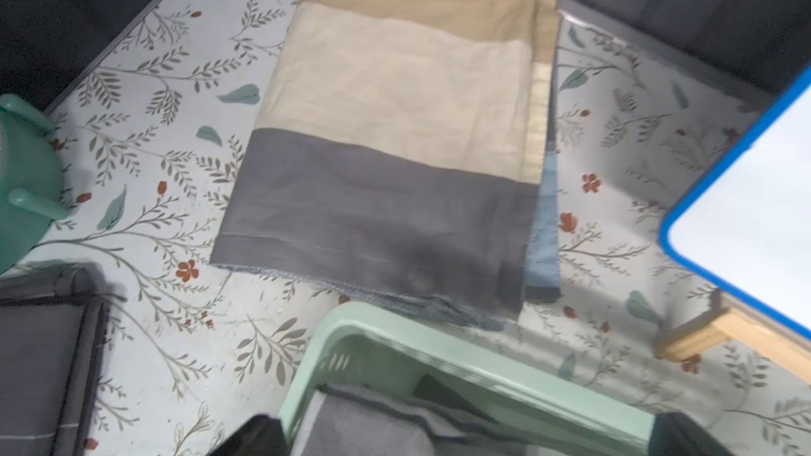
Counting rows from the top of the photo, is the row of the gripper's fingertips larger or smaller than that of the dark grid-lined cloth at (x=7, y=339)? larger
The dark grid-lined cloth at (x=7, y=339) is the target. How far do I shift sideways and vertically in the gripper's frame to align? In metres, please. left: 0.264; down: 0.075
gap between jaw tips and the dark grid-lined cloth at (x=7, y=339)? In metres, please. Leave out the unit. 0.295
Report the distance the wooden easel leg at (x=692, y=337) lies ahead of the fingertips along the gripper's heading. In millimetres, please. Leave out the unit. 130
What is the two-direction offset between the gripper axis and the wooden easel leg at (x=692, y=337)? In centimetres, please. right: 15.0; down: 9.5
